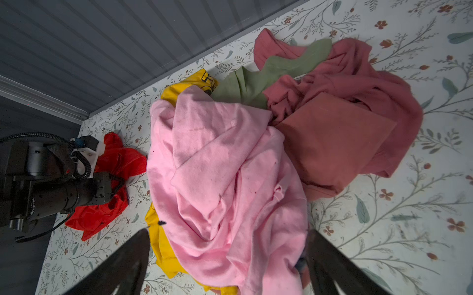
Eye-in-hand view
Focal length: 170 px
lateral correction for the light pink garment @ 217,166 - 0.01 metres left.
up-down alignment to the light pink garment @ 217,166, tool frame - 0.03 metres down.
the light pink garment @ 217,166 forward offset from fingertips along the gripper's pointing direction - 0.12 metres.
